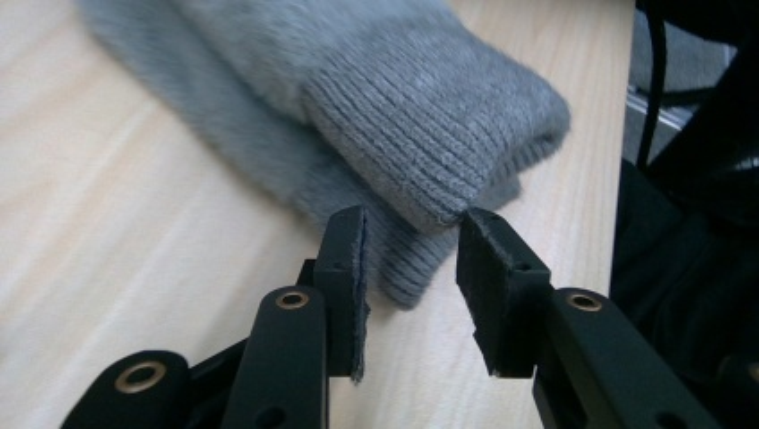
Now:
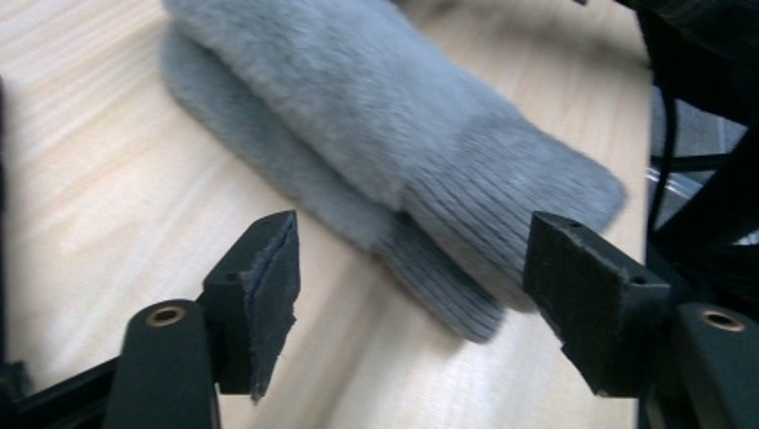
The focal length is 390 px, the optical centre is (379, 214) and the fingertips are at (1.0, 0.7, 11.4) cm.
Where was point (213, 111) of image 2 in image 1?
[132, 48]
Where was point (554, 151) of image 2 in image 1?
[478, 54]
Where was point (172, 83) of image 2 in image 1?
[87, 16]
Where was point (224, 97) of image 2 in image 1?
[143, 32]
